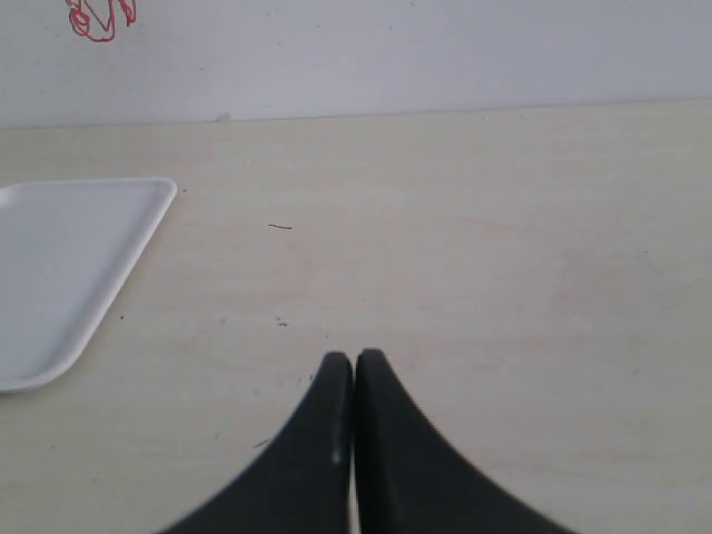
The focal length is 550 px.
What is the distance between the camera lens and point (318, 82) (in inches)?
25.78

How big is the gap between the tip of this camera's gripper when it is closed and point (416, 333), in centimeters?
25.1

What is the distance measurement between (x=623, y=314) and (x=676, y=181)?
0.20 meters

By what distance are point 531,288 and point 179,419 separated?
0.822ft

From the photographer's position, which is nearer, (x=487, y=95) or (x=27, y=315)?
(x=27, y=315)

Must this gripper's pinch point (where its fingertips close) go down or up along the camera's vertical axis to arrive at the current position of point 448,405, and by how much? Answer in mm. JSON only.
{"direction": "down", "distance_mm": 61}

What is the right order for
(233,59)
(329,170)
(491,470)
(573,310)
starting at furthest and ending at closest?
(233,59) → (329,170) → (573,310) → (491,470)

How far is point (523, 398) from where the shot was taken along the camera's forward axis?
1.046ft

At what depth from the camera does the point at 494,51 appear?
0.62m

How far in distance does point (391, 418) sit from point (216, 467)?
244 millimetres

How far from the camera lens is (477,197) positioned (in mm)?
503

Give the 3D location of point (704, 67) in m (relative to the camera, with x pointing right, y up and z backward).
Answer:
(0.391, 0.199, -0.617)

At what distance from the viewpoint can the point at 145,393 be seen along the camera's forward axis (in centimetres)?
34.4

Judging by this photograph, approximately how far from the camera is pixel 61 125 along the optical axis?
70.8 cm

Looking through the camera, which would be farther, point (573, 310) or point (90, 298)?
point (90, 298)

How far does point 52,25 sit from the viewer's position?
0.63 meters

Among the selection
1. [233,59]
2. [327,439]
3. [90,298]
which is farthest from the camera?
[233,59]

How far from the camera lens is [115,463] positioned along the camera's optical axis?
306 mm

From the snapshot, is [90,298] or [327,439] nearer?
[327,439]

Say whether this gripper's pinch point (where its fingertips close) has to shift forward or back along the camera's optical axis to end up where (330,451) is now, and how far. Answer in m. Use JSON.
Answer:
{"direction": "back", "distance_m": 0.041}

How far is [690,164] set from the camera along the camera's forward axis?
0.52 m

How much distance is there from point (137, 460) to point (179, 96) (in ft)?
1.59

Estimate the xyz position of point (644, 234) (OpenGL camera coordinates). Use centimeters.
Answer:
(23.0, 0.9, -43.8)

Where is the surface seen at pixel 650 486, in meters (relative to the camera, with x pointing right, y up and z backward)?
(0.145, -0.119, -0.272)

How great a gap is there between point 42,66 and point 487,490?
751 millimetres

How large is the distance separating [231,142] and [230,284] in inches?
10.37

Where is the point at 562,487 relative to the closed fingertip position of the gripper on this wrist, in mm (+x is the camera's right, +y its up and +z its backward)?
(104, -88, -154)
